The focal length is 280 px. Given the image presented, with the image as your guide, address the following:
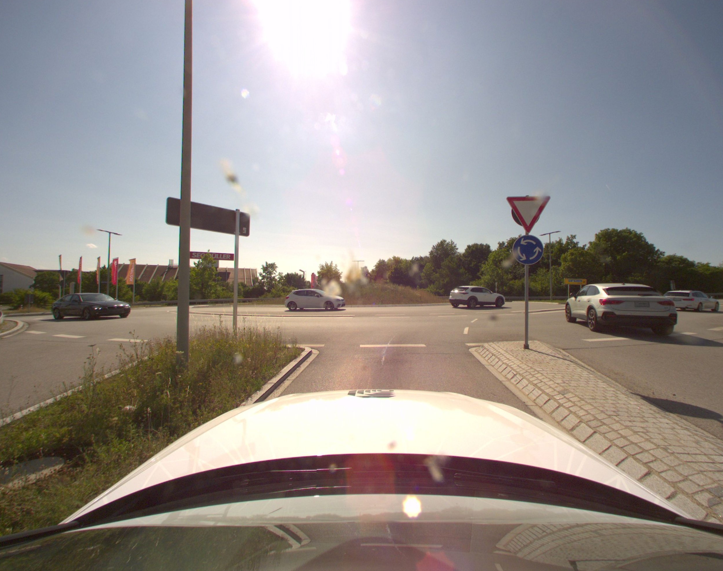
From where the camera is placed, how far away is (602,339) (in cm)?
754

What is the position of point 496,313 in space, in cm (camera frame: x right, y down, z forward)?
(747, 152, 1546)

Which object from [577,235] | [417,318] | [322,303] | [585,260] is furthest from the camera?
[577,235]

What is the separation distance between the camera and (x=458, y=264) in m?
58.2

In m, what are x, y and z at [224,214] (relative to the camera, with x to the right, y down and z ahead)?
(-2.86, -1.46, 5.91)

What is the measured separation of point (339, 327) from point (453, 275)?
1973 inches

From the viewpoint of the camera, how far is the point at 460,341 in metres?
7.31

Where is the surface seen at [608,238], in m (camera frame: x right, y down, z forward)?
(47.36, -8.78, 53.07)

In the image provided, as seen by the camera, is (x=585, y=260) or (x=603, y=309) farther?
(x=585, y=260)

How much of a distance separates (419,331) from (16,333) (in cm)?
1410

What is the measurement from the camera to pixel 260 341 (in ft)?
17.7

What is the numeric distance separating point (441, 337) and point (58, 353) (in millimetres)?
9546

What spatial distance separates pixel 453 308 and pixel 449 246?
5921 cm

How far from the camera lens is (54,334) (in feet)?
32.2

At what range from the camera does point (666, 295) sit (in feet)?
25.3

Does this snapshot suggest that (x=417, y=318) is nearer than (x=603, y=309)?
No

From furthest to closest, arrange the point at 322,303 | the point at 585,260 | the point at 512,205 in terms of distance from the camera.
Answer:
the point at 585,260
the point at 322,303
the point at 512,205

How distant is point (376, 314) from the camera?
600 inches

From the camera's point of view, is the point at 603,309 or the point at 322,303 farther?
the point at 322,303

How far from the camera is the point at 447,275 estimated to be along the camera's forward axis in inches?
2262

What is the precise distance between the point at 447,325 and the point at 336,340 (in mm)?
4812

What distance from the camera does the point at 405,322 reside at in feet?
37.5

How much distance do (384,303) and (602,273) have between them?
39.8 m
